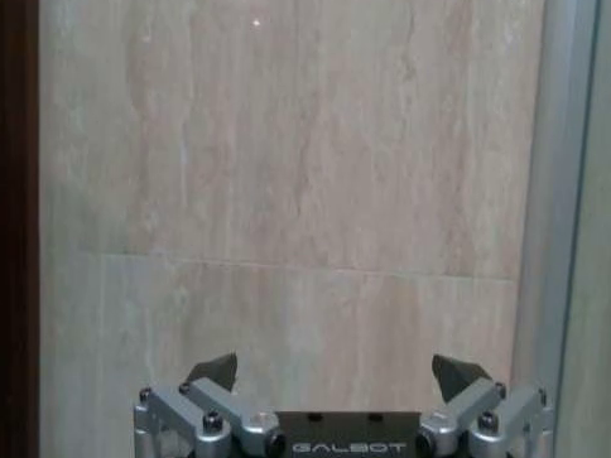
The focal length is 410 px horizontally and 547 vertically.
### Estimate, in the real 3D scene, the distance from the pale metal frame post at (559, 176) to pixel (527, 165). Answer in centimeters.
~3.8 centimeters

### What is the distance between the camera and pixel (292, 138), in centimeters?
~41.7 centimeters

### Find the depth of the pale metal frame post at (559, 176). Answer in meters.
~0.411 meters

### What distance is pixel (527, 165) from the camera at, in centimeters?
~44.3 centimeters

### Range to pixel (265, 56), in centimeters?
~40.8 centimeters

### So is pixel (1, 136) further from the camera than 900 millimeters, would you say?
No

